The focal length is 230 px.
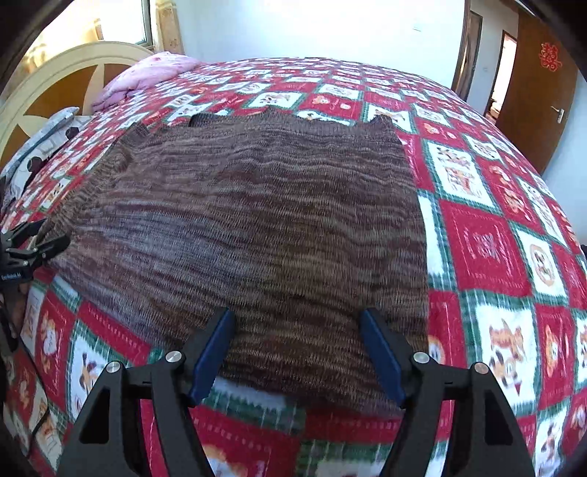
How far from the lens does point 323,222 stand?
0.137m

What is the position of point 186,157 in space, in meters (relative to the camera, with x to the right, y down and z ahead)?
(-0.107, -0.092, 0.185)

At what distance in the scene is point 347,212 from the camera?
141mm

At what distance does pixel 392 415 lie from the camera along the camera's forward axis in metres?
0.079

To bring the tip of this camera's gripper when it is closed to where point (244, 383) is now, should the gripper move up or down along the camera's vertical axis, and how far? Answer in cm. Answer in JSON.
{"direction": "down", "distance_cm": 2.7}

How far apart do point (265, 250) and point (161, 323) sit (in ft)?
0.247

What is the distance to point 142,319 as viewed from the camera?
106 millimetres

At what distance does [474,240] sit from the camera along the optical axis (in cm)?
14.4

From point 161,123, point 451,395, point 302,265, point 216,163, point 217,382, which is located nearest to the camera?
point 451,395

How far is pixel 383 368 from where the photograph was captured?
0.250ft

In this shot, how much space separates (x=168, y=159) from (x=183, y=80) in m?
0.858

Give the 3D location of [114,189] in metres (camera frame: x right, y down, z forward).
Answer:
(-0.190, -0.066, 0.170)

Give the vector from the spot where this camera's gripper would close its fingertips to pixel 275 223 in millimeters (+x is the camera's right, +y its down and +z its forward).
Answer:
(-14, -55, 9)

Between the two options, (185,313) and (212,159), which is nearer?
(185,313)

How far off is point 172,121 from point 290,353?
16.60 inches

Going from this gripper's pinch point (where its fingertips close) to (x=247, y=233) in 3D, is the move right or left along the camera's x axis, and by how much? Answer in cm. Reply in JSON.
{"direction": "left", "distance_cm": 3.1}

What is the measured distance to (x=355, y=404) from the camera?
0.276 feet

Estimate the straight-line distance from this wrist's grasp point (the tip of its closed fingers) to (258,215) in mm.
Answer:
66

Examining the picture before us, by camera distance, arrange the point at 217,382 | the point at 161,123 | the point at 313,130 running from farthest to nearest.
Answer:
the point at 161,123 → the point at 313,130 → the point at 217,382

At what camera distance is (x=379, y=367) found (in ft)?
0.259

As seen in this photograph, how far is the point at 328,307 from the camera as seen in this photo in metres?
0.109

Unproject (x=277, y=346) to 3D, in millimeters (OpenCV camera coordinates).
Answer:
(-9, 46, 101)

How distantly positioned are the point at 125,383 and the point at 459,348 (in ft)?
0.538

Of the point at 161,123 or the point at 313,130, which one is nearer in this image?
the point at 313,130

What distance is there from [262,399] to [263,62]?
3.626 ft

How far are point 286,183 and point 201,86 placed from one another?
2.023 feet

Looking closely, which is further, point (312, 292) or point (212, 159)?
point (212, 159)
